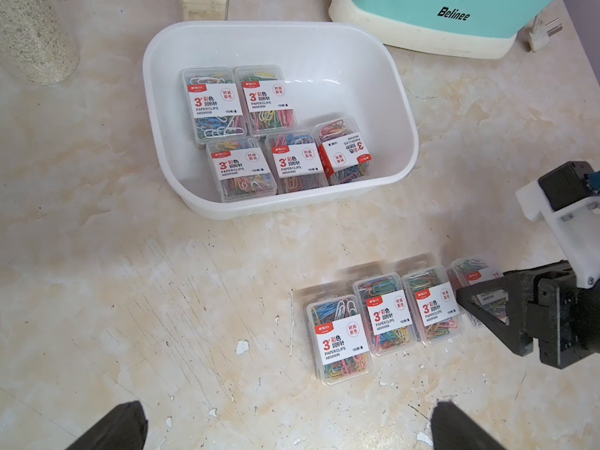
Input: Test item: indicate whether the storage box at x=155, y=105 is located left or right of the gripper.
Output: Left!
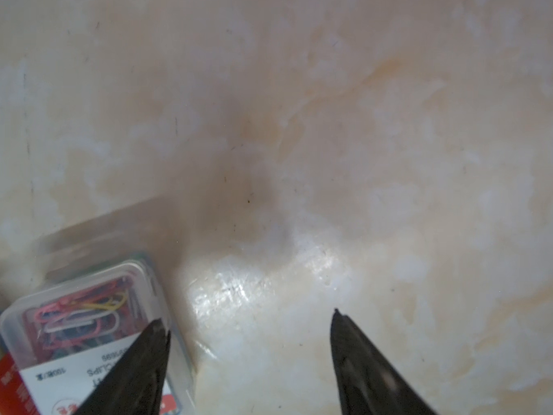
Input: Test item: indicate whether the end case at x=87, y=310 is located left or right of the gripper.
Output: Left!
